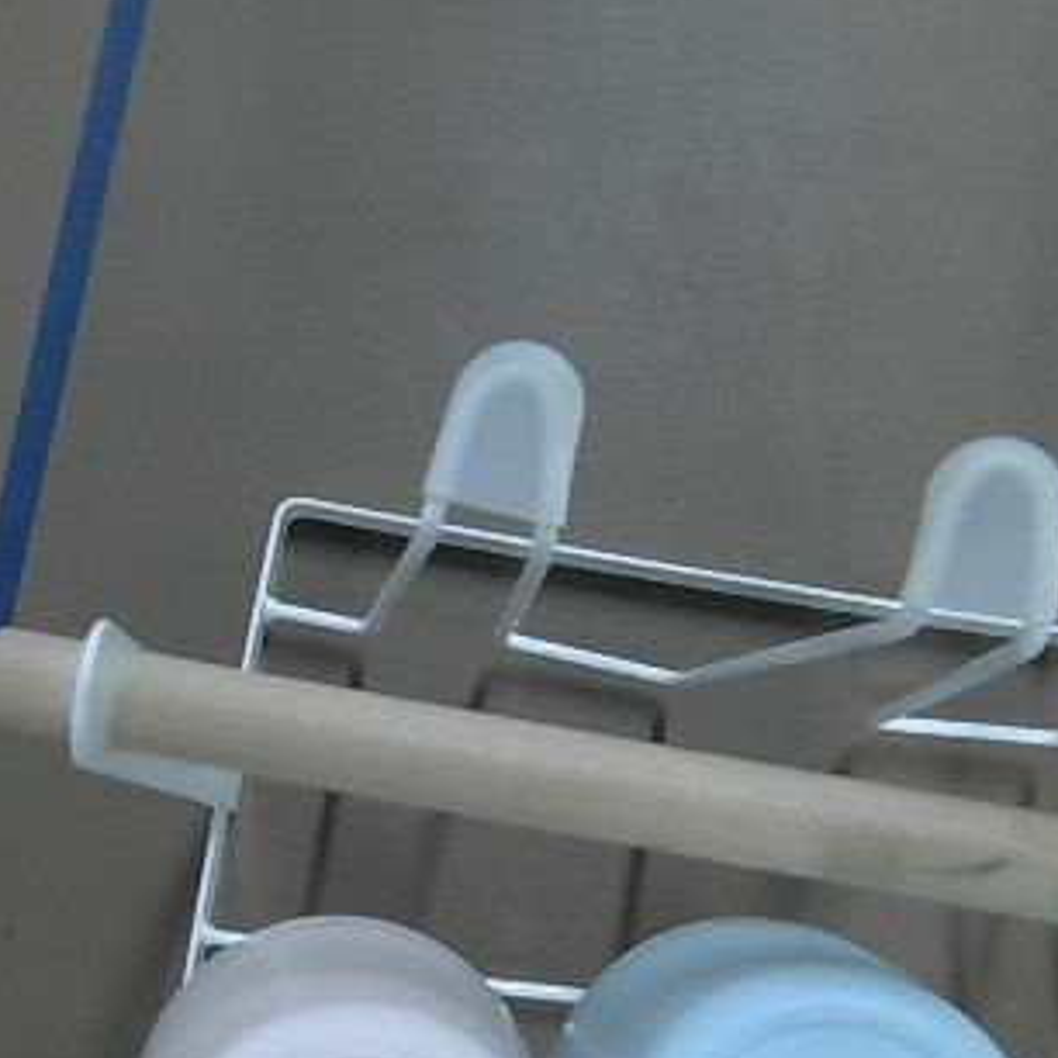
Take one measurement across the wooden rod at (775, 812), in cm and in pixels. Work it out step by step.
True span ≈ 1.3 cm
Edges: (766, 868), (783, 769)
Span in the image = √((783 − 766)² + (868 − 769)²) = 100 px
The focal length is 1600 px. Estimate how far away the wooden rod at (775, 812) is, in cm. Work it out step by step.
Depth = focal length × true span / span in the image = 1600 × 1.3 / 100 = 20.8 cm
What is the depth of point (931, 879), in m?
0.202
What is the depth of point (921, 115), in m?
0.387
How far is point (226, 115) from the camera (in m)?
0.399
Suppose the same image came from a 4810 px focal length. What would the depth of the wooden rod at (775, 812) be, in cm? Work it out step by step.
Depth = focal length × true span / span in the image = 4810 × 1.3 / 100 = 62.5 cm
